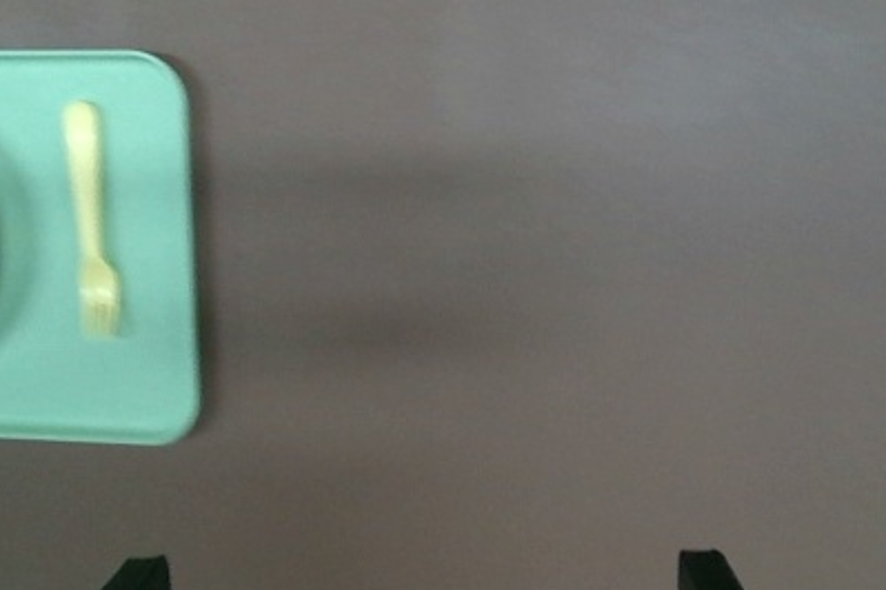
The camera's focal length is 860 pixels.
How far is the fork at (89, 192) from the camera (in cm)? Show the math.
Real span: about 16.0 cm
Opposite edges: (81, 100), (103, 336)
Span in pixels = sqrt((103 - 81)^2 + (336 - 100)^2) = 237 px
Distance from the camera = focal length * real span / span in pixels = 860 * 16.0 / 237 = 58.1 cm
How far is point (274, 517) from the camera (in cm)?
60.1
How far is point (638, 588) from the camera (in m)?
0.583
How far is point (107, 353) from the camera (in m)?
0.592
